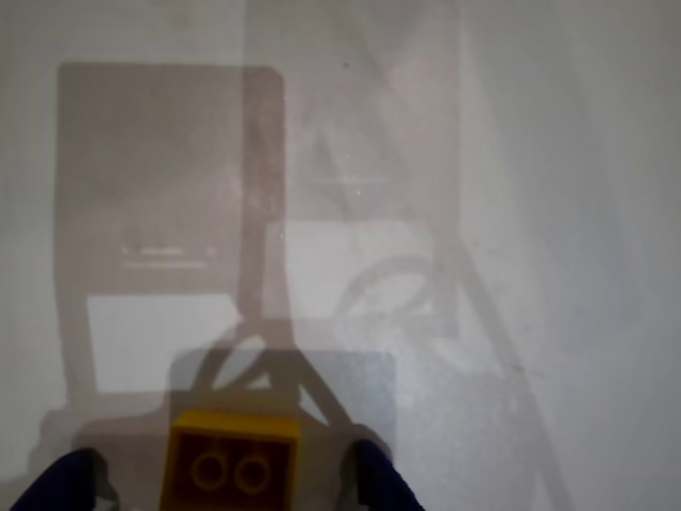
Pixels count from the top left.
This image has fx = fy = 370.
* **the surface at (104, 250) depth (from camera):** 10 centimetres
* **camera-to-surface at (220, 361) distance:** 10 centimetres
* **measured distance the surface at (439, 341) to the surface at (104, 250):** 9 centimetres
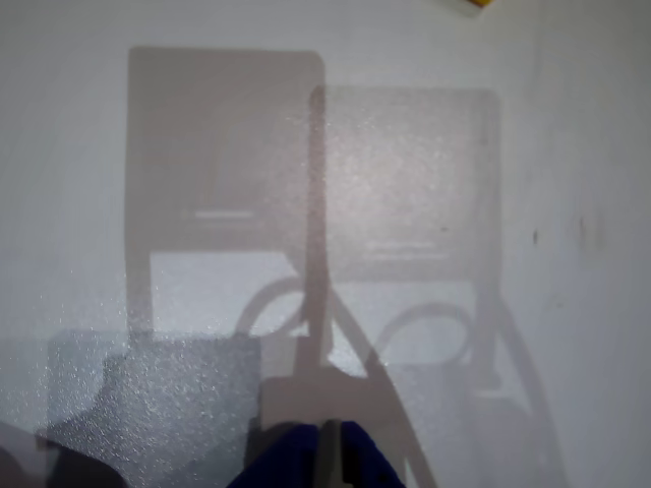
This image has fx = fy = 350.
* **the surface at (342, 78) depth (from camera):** 10 centimetres
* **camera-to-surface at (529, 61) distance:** 11 centimetres
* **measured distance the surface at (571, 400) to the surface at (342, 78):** 12 centimetres
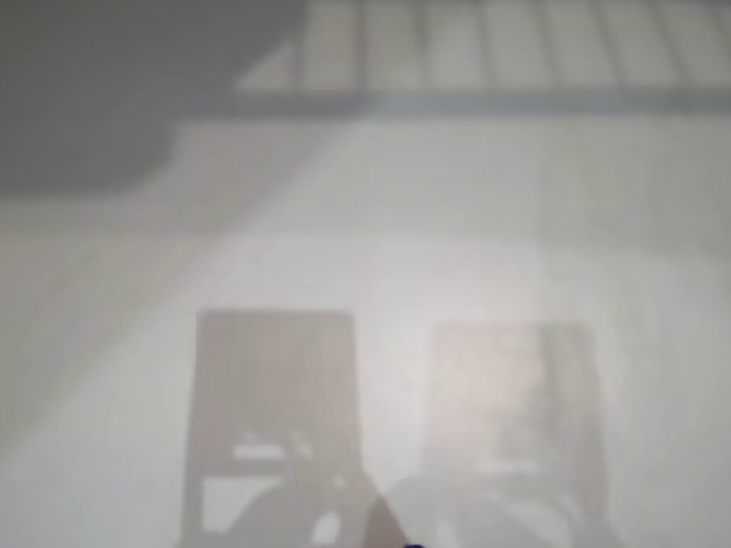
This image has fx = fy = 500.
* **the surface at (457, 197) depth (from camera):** 20 centimetres
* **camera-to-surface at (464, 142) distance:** 21 centimetres
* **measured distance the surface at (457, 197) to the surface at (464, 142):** 3 centimetres
